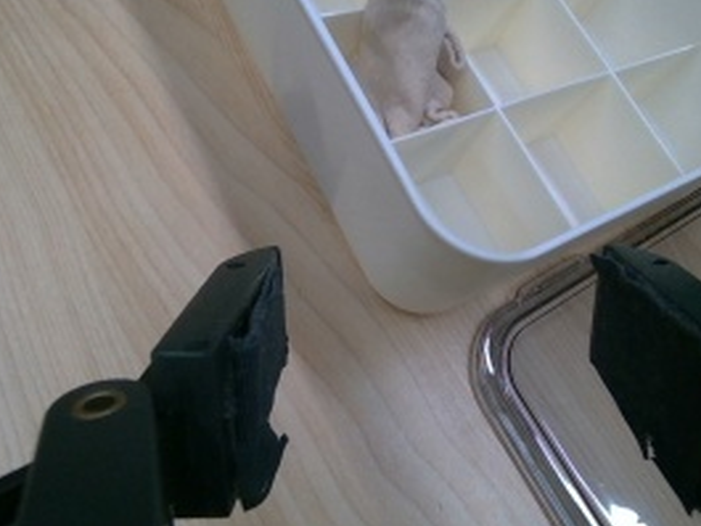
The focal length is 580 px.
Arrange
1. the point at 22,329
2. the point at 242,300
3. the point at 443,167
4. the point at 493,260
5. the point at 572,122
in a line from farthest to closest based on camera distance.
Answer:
the point at 572,122 → the point at 443,167 → the point at 22,329 → the point at 493,260 → the point at 242,300

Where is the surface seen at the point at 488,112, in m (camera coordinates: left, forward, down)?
(-0.051, 0.209, -0.056)

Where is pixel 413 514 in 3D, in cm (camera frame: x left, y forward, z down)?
(-2.3, 20.3, 8.8)

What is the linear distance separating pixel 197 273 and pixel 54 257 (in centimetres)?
4.8

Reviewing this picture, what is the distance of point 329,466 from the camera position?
20.3 centimetres

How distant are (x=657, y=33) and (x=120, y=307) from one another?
272 millimetres

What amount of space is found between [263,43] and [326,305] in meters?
0.108

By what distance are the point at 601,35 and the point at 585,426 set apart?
20.5 centimetres

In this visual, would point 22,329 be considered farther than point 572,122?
No

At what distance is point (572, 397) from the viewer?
229 millimetres

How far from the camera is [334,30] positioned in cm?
21.9

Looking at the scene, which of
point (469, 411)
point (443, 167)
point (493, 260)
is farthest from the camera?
point (443, 167)

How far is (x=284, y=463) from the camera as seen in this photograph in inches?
7.88

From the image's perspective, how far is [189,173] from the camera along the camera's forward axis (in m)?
0.231

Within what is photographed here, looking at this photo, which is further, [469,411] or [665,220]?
[665,220]

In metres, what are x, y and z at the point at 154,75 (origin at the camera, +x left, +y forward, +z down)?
(0.081, 0.243, -0.079)

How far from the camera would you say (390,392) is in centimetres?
21.6

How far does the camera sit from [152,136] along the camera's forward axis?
0.233 metres

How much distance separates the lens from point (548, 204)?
203mm

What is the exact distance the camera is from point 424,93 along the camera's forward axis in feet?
0.679

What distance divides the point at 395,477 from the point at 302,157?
0.132 meters

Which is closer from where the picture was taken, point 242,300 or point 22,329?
point 242,300
